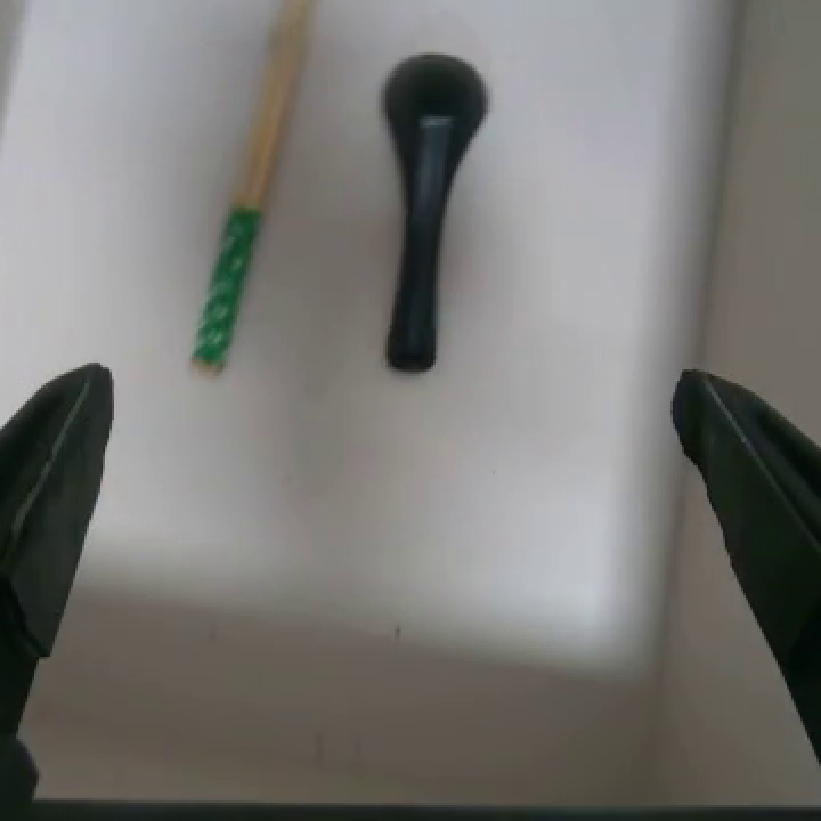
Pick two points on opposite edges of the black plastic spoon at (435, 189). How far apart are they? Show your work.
Real size ≈ 14.1 cm
Edge pixels: (435, 55), (435, 361)
Size in pixels = 361 - 55 = 306 px
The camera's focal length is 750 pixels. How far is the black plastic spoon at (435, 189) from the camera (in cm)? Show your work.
Depth = focal length · real size / size in pixels = 750 · 14.1 / 306 = 34.6 cm
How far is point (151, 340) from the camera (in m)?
0.34
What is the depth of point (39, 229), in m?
0.34
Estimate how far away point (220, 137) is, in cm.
34.3
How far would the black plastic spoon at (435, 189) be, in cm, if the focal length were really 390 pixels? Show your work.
Depth = focal length · real size / size in pixels = 390 · 14.1 / 306 = 18.0 cm
